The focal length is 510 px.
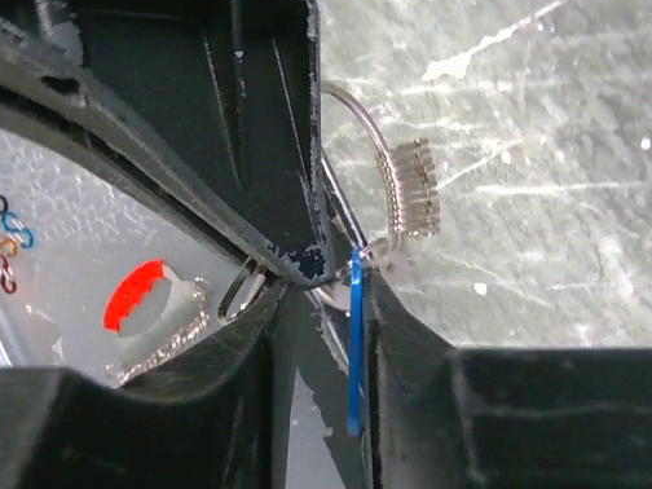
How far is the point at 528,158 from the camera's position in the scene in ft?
1.222

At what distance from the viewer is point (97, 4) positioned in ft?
0.357

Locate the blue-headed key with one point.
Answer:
(355, 343)

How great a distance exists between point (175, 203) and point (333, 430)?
401 millimetres

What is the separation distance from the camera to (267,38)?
0.136 metres

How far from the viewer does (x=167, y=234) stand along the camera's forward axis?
52.0 centimetres

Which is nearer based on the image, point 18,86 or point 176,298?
point 18,86

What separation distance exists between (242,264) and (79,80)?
6.5 centimetres

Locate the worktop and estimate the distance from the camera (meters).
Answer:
[575,104], 0.352 meters

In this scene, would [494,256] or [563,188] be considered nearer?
[563,188]

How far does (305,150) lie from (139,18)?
0.052 meters

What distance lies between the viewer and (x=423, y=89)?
39.2 cm

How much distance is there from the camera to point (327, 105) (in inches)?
16.82

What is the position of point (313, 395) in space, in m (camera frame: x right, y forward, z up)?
(-0.011, 0.489, -0.142)

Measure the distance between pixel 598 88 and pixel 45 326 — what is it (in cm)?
62.3

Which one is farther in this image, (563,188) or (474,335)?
(474,335)

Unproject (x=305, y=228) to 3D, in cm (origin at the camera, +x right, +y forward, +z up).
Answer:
(-0.5, 14.3, 0.5)

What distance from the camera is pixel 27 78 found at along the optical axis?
0.100 m

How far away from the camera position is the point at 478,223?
15.67 inches
